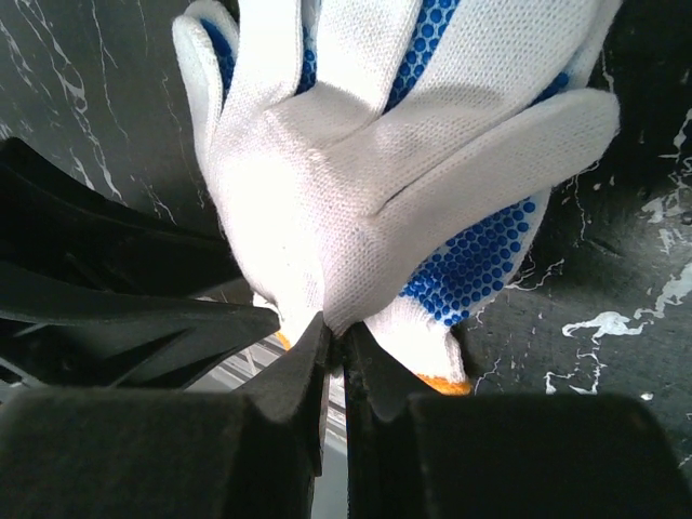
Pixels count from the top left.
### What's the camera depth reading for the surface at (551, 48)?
Depth: 3.8in.

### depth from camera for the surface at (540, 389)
It's about 6.4in away.

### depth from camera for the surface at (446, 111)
4.4in from the camera.

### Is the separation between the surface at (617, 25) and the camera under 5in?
Yes

